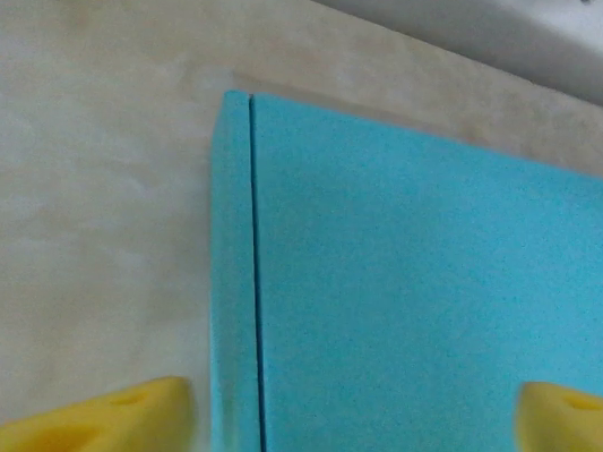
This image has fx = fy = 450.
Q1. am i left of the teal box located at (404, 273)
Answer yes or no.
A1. yes

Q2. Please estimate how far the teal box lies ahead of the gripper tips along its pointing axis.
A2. 0.031 meters

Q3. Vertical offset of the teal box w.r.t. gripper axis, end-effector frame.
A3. up by 0.014 meters

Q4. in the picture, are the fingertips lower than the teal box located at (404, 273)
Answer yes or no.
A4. yes

